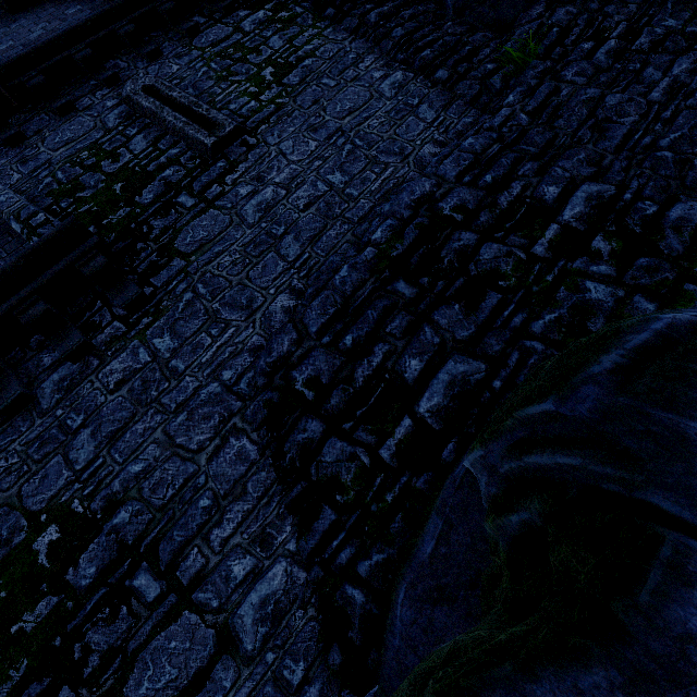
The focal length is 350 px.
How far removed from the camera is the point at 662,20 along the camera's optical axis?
5.59 metres

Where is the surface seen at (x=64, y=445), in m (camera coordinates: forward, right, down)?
(3.96, -3.23, 1.11)

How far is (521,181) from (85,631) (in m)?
6.91

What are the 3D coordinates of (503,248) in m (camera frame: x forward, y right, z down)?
(4.12, 1.84, -1.18)

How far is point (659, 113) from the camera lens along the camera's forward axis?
496cm

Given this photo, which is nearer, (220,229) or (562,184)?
(562,184)

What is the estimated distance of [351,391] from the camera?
3.80 metres

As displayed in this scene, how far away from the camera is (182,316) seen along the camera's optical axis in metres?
4.57

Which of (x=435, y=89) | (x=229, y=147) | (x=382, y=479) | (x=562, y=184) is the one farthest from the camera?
(x=435, y=89)

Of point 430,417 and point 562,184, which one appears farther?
point 562,184

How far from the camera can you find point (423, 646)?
2.62 m

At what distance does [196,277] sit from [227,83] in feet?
14.1

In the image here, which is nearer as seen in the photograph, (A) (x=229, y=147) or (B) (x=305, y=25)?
(A) (x=229, y=147)

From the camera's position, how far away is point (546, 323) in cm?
364

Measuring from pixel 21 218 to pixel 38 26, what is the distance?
189 inches

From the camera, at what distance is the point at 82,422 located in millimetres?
4066

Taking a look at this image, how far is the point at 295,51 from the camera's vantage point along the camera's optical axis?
6789mm

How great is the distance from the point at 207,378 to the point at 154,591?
85.6 inches

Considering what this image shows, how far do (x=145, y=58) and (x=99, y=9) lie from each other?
56.1 inches

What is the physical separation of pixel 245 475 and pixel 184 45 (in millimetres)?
8451

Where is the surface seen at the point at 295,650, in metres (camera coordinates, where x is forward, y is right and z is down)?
(3.16, -0.48, 2.74)

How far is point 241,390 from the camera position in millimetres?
4141

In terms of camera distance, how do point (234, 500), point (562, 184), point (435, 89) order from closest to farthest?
point (234, 500), point (562, 184), point (435, 89)
